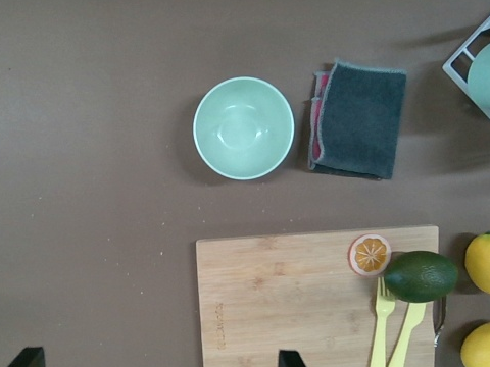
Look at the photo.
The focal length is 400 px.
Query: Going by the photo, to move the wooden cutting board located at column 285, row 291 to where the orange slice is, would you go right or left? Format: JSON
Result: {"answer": "right"}
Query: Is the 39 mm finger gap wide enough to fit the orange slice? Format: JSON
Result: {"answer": false}
